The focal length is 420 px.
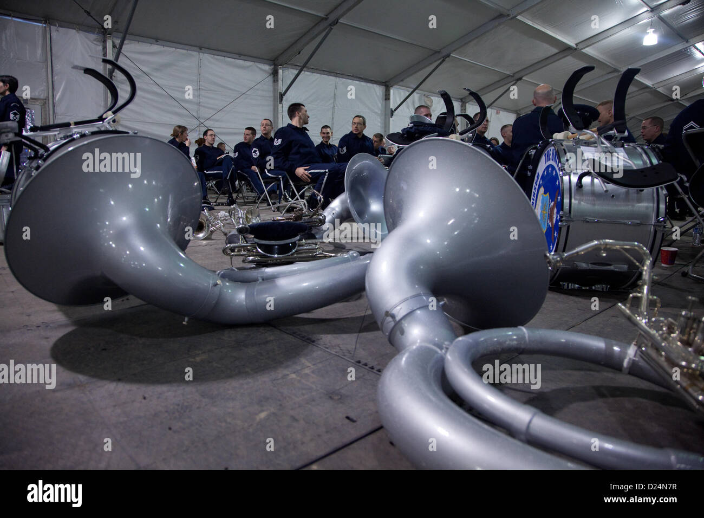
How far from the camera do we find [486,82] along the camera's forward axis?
12.0 metres

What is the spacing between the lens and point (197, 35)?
799 cm

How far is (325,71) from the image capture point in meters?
10.2

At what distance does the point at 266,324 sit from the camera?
194 cm

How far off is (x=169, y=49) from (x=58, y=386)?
8.40 m

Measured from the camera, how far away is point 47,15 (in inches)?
263

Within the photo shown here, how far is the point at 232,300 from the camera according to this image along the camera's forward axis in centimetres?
175

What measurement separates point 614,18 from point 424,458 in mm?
11408

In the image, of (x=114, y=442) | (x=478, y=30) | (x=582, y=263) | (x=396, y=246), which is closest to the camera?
(x=114, y=442)

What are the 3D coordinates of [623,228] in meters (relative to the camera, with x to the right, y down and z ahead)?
(1.58, -0.18, 2.43)

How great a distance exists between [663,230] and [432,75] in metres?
10.0

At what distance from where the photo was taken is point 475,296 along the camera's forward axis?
1.56m

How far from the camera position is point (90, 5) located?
22.0ft

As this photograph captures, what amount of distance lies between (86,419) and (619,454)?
4.35ft

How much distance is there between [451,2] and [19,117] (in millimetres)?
7296

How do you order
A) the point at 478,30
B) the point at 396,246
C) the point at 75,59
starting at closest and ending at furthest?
the point at 396,246 < the point at 75,59 < the point at 478,30

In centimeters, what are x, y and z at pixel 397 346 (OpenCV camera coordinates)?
(14, 27, 130)

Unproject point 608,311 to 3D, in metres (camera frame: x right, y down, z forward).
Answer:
(1.36, 0.28, 2.20)

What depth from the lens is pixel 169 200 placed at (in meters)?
1.79

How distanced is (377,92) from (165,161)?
10647 mm

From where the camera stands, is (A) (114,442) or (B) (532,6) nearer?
(A) (114,442)

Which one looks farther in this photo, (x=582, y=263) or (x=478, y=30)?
(x=478, y=30)

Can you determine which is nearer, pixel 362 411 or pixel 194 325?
pixel 362 411
